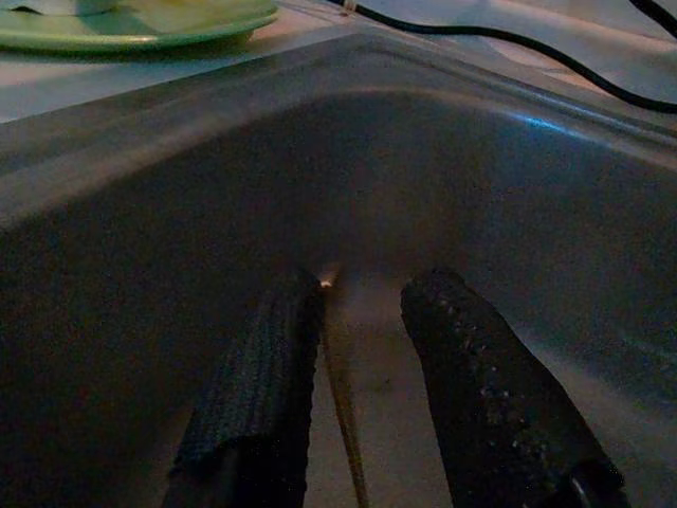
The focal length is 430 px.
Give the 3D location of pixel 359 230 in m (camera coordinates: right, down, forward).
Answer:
(0.013, -0.012, 0.259)

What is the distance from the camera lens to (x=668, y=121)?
0.836 feet

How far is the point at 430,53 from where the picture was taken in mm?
279

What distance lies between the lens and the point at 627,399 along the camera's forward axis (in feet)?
0.938

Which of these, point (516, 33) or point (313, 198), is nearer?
point (313, 198)

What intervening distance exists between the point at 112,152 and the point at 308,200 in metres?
0.102

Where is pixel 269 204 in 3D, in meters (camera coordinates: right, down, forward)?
(-0.031, -0.020, 0.194)

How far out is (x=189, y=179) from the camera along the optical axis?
154mm

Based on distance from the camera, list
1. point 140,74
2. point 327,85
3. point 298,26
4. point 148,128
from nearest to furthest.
1. point 148,128
2. point 140,74
3. point 327,85
4. point 298,26

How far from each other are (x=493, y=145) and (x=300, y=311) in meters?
0.209

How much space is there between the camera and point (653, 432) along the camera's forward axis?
281 mm

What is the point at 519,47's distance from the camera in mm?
300

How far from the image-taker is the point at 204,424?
61mm

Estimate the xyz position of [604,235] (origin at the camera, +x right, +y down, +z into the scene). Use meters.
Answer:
(0.158, -0.008, 0.250)

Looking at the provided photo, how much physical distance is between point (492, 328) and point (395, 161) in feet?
0.605

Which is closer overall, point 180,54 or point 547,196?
point 180,54

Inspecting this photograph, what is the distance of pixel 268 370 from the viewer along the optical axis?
6.6 cm

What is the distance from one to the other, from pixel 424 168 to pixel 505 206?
58mm

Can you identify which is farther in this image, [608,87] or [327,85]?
[608,87]

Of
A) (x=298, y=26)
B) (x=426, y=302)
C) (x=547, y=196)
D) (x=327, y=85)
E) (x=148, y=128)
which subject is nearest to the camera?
(x=426, y=302)

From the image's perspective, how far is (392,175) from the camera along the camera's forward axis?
0.250 m

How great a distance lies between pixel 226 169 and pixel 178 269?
0.043 m

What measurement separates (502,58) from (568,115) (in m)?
0.085
